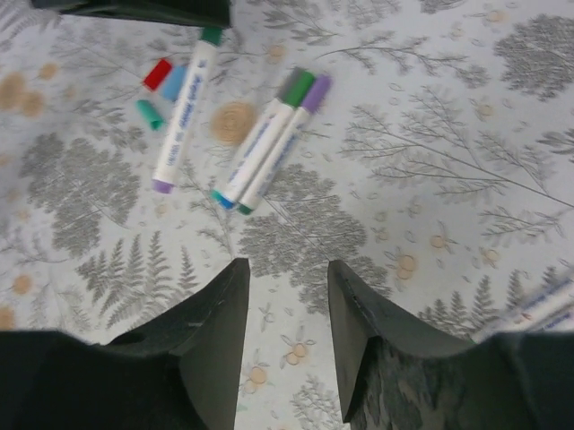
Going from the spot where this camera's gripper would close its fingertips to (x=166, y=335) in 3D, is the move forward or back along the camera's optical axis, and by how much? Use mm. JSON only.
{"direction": "back", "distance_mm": 74}

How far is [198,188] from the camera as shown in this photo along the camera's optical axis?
322mm

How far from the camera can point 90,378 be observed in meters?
0.04

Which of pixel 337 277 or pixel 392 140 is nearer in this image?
pixel 337 277

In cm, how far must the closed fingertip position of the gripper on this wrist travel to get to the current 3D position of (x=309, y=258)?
13.4

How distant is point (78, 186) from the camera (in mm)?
363

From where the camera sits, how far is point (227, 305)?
99 millimetres

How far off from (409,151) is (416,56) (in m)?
0.07

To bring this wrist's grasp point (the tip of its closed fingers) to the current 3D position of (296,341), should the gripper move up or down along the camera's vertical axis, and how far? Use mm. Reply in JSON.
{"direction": "down", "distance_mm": 69}

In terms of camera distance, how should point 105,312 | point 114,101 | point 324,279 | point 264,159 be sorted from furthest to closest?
1. point 114,101
2. point 105,312
3. point 264,159
4. point 324,279

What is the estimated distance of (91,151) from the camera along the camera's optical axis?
1.201 ft

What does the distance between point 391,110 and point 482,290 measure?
140mm

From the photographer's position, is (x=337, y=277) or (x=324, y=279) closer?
(x=337, y=277)

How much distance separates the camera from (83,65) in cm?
39.2

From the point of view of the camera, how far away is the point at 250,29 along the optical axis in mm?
338

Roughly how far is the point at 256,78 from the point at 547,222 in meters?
0.24

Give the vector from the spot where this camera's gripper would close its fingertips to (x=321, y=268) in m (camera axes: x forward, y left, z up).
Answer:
(0.128, -0.024, -0.018)

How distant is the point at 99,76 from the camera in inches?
15.06

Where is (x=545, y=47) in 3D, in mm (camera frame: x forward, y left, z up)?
(260, -175, 113)

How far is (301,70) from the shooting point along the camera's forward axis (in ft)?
1.02

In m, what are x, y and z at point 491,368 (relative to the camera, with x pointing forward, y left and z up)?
(0.035, -0.019, -0.014)

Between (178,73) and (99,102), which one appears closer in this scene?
(178,73)

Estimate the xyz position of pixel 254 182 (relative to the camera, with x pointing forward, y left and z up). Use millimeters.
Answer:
(294, 25, 25)

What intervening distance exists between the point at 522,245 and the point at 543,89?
0.348ft

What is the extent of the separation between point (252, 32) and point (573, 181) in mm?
268

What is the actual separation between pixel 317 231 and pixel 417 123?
0.10 m

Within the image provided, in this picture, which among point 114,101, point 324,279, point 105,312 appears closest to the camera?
point 324,279
